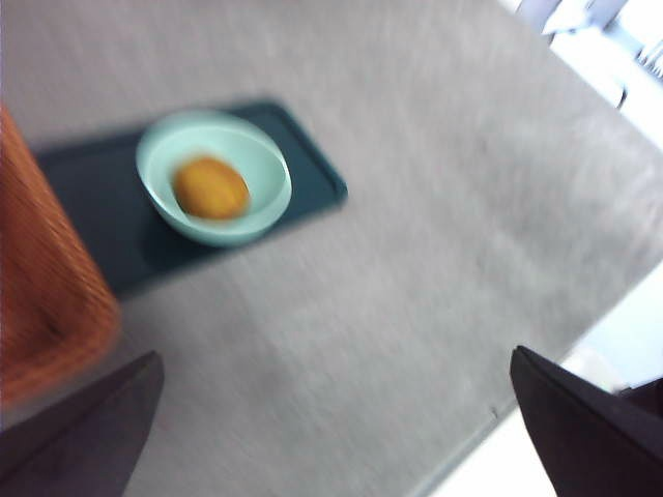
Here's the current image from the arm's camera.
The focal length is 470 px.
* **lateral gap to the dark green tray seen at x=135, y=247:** 17.0 cm left
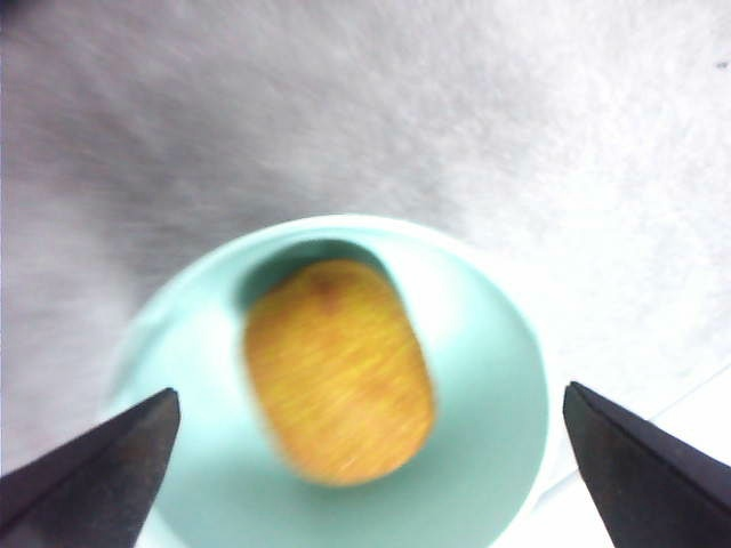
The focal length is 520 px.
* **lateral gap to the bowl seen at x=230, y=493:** 4.9 cm left
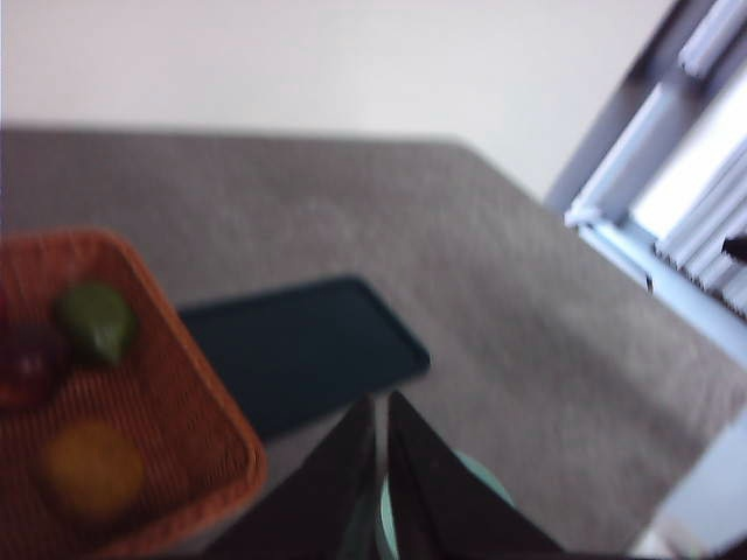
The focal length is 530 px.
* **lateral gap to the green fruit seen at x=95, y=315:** 22.2 cm left
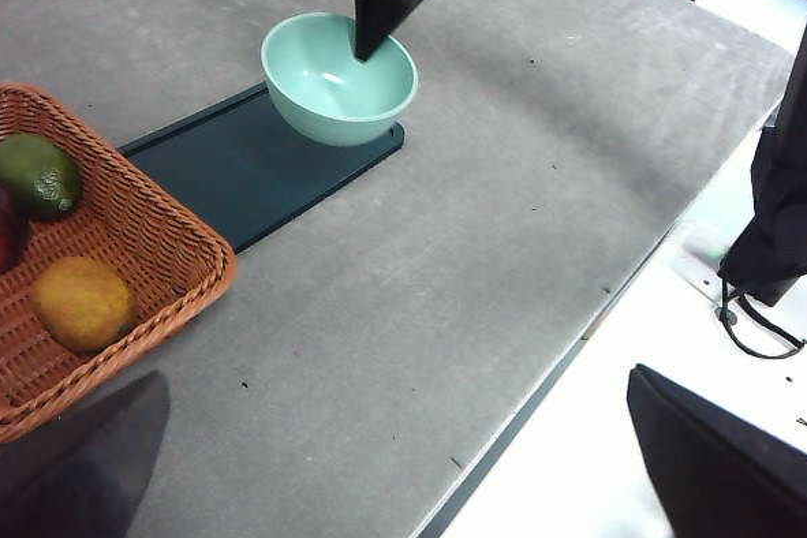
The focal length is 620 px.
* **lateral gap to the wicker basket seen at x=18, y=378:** 25.6 cm left
